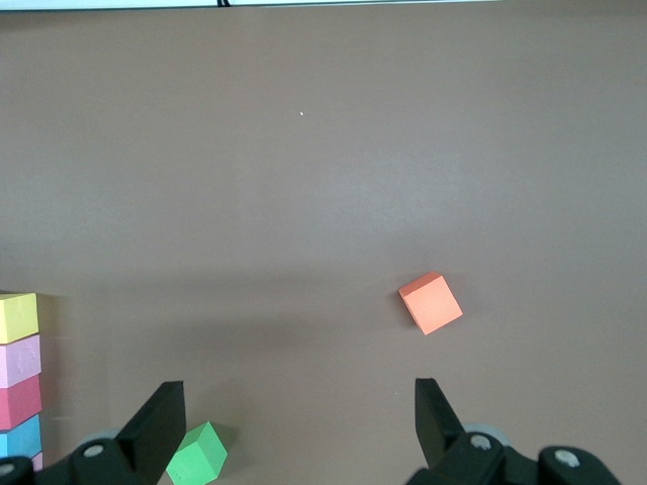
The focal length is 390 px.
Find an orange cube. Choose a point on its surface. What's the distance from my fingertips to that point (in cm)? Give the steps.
Where the fingertips would meet: at (300, 386), depth ~ 16.4 cm
Orange cube: at (432, 305), depth ~ 53.9 cm
Ahead = object depth - fingertip depth = 53.9 - 16.4 = 37.5 cm
Right of the fingertips ~ 15.7 cm
Down from the fingertips ~ 2.5 cm
Distance = sqrt(ahead**2 + right**2 + down**2) = sqrt(37.5**2 + 15.7**2 + 2.5**2) = 40.7 cm
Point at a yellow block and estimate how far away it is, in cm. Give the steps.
Position in the image: (18, 315)
Edge pixels: (19, 294), (19, 338)
Span in the image = 338 - 294 = 44 px
Real span ~ 6.5 cm
Depth = focal length * real span / span in the image = 390 * 6.5 / 44 = 57.6 cm
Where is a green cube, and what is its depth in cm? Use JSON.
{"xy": [196, 464], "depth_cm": 55.1}
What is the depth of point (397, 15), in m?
0.57
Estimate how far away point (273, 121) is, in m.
0.59
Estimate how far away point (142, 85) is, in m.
0.59
